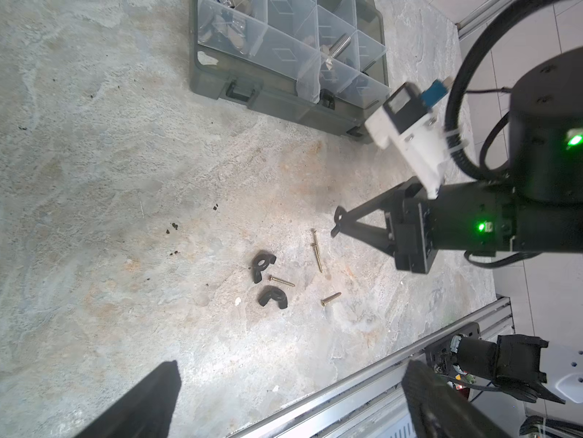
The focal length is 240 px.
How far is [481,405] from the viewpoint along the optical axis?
511 millimetres

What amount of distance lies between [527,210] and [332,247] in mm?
217

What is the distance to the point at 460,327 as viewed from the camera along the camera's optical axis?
51.3cm

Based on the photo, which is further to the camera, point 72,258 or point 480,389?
point 480,389

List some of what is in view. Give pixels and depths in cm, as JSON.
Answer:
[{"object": "silver bolt", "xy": [336, 47], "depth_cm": 38.0}]

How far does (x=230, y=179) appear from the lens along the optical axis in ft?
0.96

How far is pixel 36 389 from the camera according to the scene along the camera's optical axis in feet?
0.60

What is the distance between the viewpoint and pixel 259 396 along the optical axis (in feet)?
0.89

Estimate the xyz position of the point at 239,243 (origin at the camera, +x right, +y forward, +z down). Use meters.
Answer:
(-0.061, 0.286, 0.028)

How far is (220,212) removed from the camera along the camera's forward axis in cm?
28.0

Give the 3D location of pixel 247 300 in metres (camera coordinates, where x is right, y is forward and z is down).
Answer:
(-0.051, 0.281, 0.091)

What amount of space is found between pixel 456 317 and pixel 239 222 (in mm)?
515

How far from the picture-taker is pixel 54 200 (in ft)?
0.68

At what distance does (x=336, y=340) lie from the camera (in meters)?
0.34

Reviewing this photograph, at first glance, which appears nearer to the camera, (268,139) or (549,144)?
(549,144)

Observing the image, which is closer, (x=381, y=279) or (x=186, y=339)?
(x=186, y=339)

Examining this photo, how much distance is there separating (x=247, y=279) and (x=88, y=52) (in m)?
0.26

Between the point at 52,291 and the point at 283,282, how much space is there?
216 millimetres
